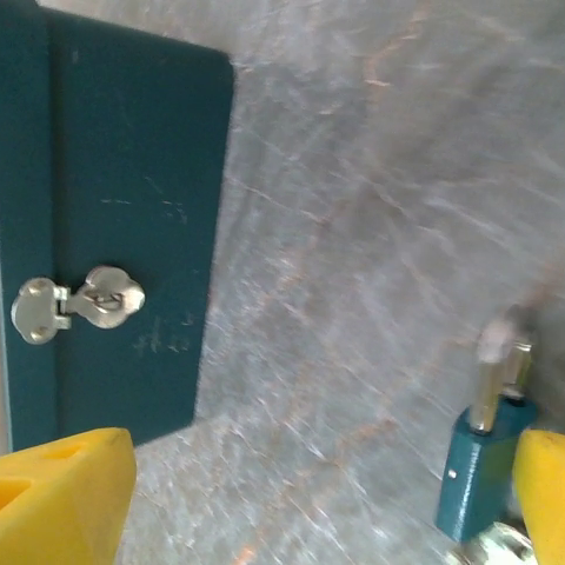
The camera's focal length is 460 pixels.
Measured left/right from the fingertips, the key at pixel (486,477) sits 3.4 cm right.
